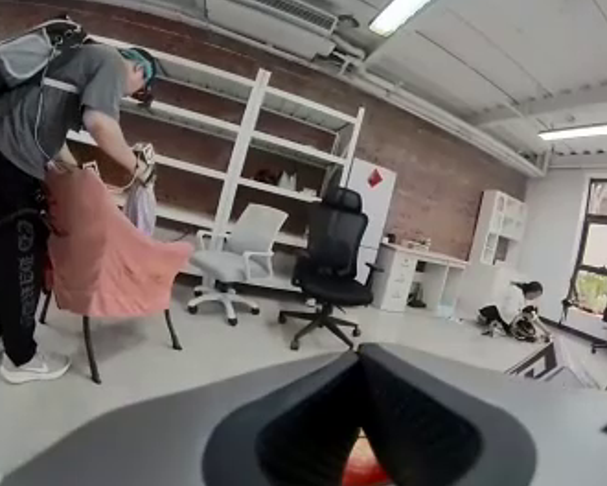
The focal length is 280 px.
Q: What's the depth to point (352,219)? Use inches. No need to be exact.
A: 85
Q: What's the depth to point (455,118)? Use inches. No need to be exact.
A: 112
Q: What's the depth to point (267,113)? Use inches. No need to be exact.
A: 106
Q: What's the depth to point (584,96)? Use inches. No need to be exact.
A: 66
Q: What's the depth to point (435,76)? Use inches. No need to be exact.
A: 104
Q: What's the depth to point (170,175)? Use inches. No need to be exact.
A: 99
